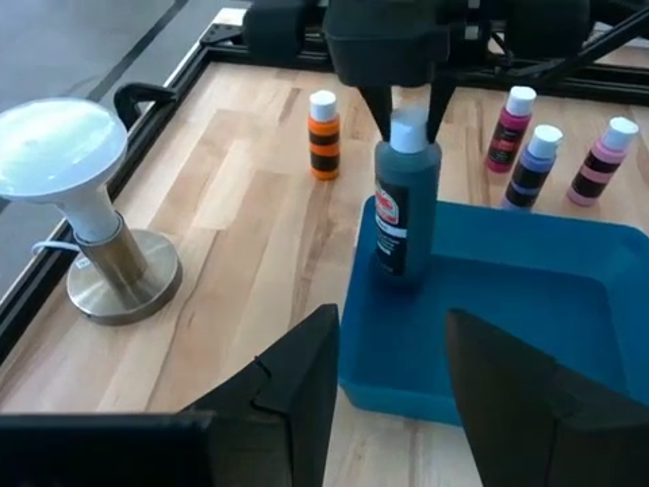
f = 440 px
Which has the lower depth value, the teal tray at (552,292) or pixel (461,356)?
pixel (461,356)
I need the actual distance from pixel (199,261) to the dark blue bottle at (402,215), not the on-screen one.
0.221 metres
Tell me the distance from the viewpoint to the dark blue bottle at (402,215).
0.331 metres
Distance of pixel (108,129) from the lens?
0.309 metres
